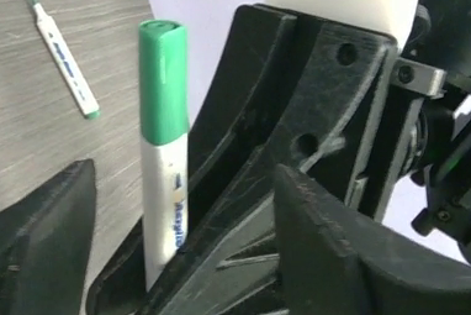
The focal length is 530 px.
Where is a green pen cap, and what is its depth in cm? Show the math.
Position in the image: (160, 35)
Edges: (162, 20), (165, 143)
Apparent size = √((165 - 162)² + (143 - 20)²) = 123 px
Real size ≈ 3.1 cm
Depth = focal length · real size / apparent size = 530 · 3.1 / 123 = 13.4 cm
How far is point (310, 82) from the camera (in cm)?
17.4
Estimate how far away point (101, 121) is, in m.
0.48
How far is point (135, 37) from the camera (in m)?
0.57
